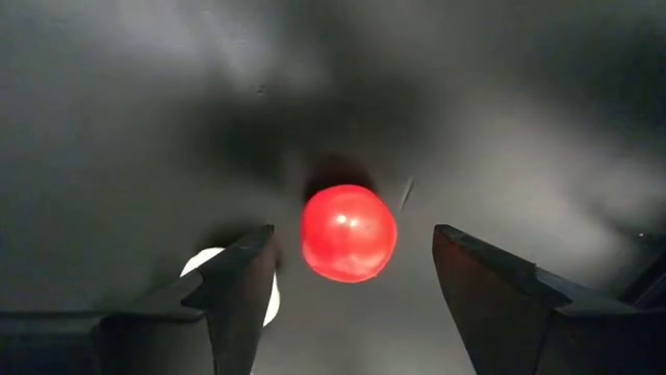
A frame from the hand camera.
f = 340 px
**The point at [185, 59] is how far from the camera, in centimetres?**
11.3

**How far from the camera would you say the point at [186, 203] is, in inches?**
5.3

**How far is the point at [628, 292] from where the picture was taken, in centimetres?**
16.1

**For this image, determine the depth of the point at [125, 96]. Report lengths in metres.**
0.117

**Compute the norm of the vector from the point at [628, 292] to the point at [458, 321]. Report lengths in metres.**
0.129

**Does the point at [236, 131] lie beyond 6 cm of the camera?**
yep

